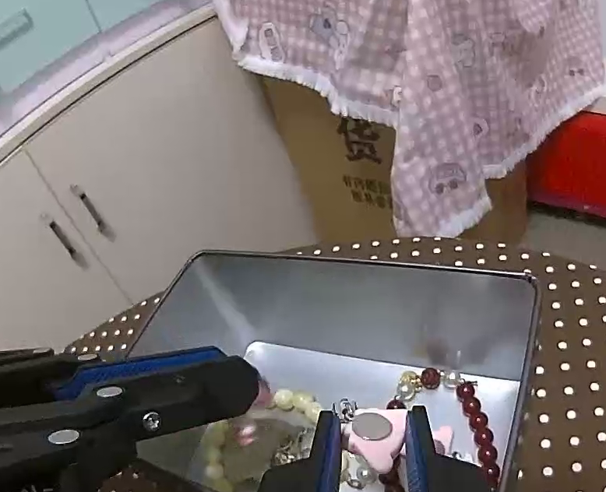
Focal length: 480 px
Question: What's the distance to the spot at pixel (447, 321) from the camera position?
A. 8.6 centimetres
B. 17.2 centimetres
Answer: B

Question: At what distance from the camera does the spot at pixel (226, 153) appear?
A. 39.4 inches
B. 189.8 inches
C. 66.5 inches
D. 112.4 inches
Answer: A

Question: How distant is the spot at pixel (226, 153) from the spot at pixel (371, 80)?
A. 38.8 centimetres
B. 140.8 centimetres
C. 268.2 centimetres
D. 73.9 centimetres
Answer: A

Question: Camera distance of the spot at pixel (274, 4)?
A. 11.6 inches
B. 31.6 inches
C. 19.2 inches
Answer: B

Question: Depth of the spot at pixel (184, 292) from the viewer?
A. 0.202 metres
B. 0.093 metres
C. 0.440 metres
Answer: A

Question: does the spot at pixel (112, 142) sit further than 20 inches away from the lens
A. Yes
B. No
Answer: A

